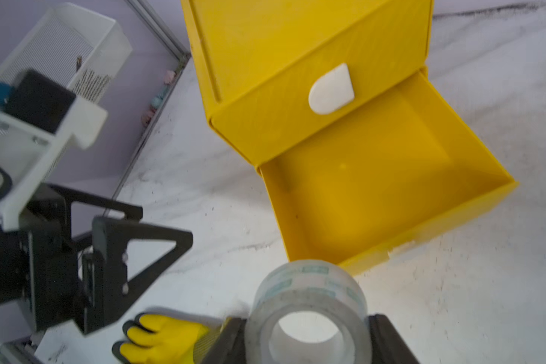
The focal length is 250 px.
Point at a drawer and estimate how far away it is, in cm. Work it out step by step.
Location: (281, 24)
Edges: (195, 65), (421, 65)
Apparent span = 421 − 195 = 226 px
Real span ≈ 20.0 cm
Depth = focal length × real span / apparent span = 250 × 20.0 / 226 = 22.1 cm
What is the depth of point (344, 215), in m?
0.277
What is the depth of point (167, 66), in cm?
71.9
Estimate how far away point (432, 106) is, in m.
0.249
